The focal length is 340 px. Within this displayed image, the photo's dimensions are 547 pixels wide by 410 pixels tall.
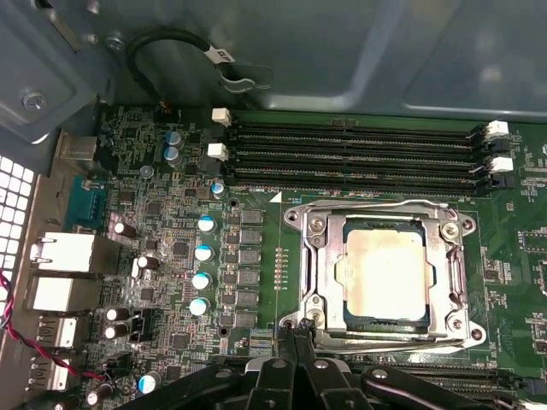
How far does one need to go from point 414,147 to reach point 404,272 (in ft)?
0.236

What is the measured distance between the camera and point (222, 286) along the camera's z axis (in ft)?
0.574

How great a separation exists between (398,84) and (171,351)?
0.177 meters

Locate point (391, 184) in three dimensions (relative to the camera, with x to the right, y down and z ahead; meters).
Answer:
(0.066, -0.014, 0.186)

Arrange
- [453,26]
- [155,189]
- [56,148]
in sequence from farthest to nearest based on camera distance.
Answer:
1. [155,189]
2. [56,148]
3. [453,26]

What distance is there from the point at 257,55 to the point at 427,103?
3.89 inches

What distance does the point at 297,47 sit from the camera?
15.4cm

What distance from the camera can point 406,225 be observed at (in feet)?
0.583

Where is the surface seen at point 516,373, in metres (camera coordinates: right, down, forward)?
(0.121, 0.081, 0.166)

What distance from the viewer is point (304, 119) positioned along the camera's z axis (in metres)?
0.197

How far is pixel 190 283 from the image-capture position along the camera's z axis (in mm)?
175

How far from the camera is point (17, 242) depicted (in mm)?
141

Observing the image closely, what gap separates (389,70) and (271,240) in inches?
4.05

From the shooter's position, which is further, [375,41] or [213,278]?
[213,278]

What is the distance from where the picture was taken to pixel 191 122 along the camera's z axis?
0.198 metres

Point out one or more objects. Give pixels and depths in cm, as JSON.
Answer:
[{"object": "cpu", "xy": [384, 270], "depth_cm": 16.9}, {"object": "motherboard", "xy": [172, 257], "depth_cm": 17.9}]

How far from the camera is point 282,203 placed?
0.609 ft
